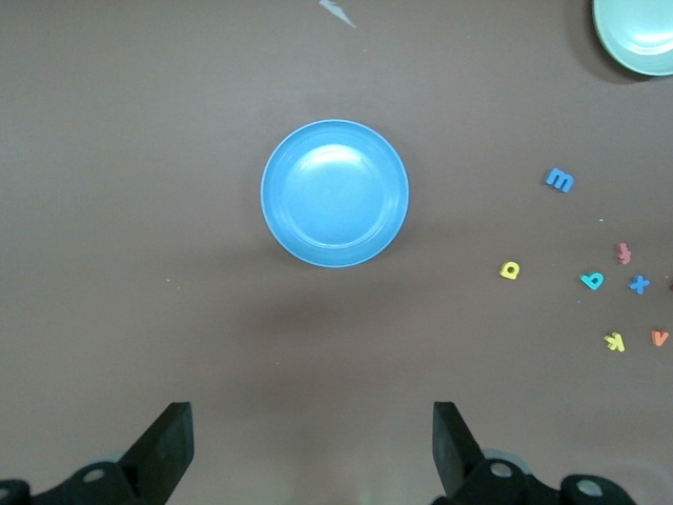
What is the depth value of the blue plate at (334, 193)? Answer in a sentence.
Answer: The picture puts the blue plate at (334, 193) at a depth of 56.7 cm.
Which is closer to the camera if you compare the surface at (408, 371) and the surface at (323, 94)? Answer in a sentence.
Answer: Out of the surface at (408, 371) and the surface at (323, 94), closest to the camera is the surface at (323, 94).
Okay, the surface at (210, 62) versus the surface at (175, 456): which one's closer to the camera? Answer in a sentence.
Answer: Between the surface at (175, 456) and the surface at (210, 62), the nearer to the camera turns out to be the surface at (175, 456).
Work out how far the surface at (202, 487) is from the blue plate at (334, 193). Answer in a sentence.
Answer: The surface at (202, 487) and the blue plate at (334, 193) are 52.7 cm apart.
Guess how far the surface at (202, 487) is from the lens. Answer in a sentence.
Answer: The distance between the lens and the surface at (202, 487) is 66.7 cm.
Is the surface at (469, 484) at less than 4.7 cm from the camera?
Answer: No
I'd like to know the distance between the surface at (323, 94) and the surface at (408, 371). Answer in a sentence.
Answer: The vector from the surface at (323, 94) to the surface at (408, 371) has a length of 42.9 cm.
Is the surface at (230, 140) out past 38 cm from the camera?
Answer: Yes
